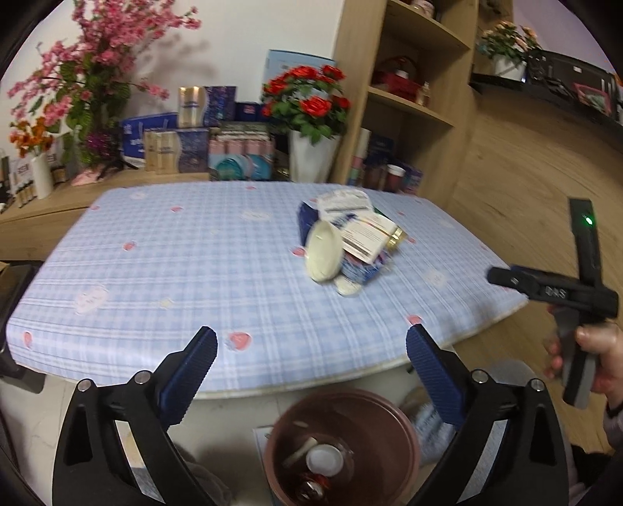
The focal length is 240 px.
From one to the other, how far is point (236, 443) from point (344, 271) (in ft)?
1.901

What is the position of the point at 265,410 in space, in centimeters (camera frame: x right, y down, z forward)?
(-13.3, 45.5, 60.7)

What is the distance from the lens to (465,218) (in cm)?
85.2

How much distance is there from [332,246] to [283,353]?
164 mm

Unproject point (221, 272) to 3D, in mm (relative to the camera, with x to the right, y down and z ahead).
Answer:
(-136, 21, 353)

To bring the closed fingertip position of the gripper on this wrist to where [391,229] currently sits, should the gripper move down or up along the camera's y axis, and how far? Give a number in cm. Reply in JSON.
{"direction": "up", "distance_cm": 8.5}

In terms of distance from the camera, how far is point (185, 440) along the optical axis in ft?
1.521

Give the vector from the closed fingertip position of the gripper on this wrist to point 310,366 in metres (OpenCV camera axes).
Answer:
(0.001, 0.092, 0.133)

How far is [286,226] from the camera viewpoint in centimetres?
49.7

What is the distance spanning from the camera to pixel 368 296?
36.6 cm

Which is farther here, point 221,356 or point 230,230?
point 230,230

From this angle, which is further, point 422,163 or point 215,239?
point 422,163

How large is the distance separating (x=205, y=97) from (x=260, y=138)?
26.8cm

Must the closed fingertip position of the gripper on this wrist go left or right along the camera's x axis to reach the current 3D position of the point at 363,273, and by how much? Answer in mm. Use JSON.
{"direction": "right", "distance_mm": 80}

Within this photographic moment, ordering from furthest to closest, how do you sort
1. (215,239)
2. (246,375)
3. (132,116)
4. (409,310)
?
(132,116) → (215,239) → (409,310) → (246,375)

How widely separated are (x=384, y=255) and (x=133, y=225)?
502 millimetres

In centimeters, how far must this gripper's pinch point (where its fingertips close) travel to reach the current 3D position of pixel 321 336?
17.3

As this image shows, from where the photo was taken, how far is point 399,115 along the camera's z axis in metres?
0.970

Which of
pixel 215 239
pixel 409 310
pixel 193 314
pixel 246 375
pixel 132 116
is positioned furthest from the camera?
pixel 132 116

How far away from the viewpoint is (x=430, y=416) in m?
0.390

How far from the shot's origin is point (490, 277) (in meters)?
0.198

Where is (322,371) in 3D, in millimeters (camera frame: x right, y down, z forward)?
(16, 135, 264)

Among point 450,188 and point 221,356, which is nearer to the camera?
point 221,356

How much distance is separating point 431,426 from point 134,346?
21.98 inches

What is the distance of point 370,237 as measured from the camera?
1.231 feet

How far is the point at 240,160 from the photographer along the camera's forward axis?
65.9 cm

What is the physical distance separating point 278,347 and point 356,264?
167 mm
